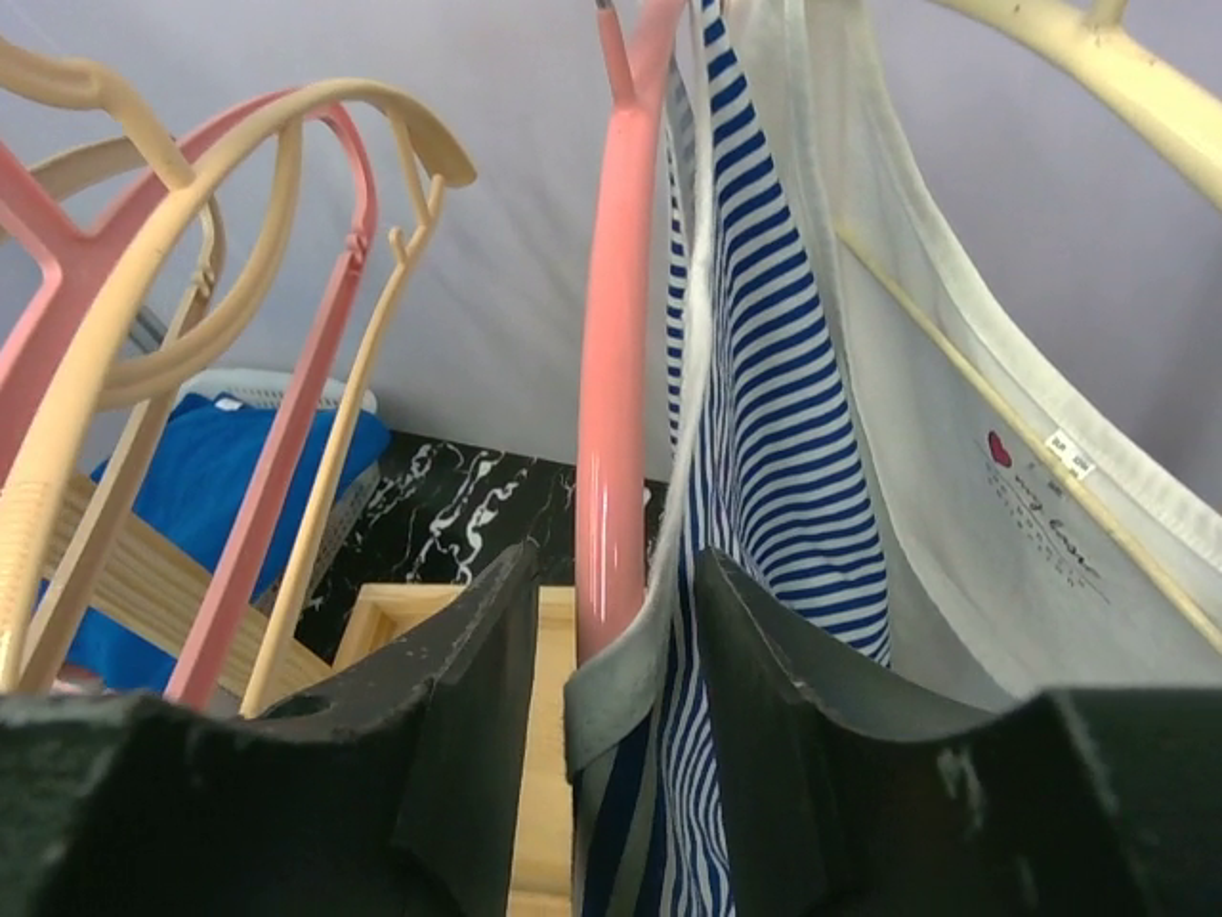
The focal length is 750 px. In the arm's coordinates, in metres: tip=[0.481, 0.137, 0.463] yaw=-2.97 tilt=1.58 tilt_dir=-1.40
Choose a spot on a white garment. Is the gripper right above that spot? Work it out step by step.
White garment: pixel (1016, 558)
Spot straight below the gripper: (609, 564)
Gap right in the image: about 0.121 m
Gap up in the image: about 0.064 m
Image right, in the arm's axes = (cos(yaw), sin(yaw)) = (cos(-2.97), sin(-2.97)) = (-0.985, -0.171)
Image up, in the arm's axes = (-sin(yaw), cos(yaw)) = (0.171, -0.985)
Move = gap right * image right + gap up * image up = 0.121 * (-0.985, -0.171) + 0.064 * (0.171, -0.985) = (-0.108, -0.084) m
Goal = tip + move = (0.481, 0.137) + (-0.108, -0.084) = (0.373, 0.053) m
Distance to move = sqrt((-0.108)^2 + (-0.084)^2) = 0.137 m
Lined up (within 0.02 m)? 0.137 >= 0.02, so no
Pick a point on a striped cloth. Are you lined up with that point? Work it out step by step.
Striped cloth: pixel (766, 478)
Spot straight below the gripper: (609, 564)
Gap right in the image: about 0.036 m
Gap up in the image: about 0.070 m
Image right, in the arm's axes = (cos(yaw), sin(yaw)) = (cos(-2.97), sin(-2.97)) = (-0.985, -0.171)
Image up, in the arm's axes = (-sin(yaw), cos(yaw)) = (0.171, -0.985)
Move = gap right * image right + gap up * image up = 0.036 * (-0.985, -0.171) + 0.070 * (0.171, -0.985) = (-0.023, -0.075) m
Goal = tip + move = (0.481, 0.137) + (-0.023, -0.075) = (0.458, 0.062) m
Distance to move = sqrt((-0.023)^2 + (-0.075)^2) = 0.078 m
Lined up (within 0.02 m)? 0.078 >= 0.02, so no
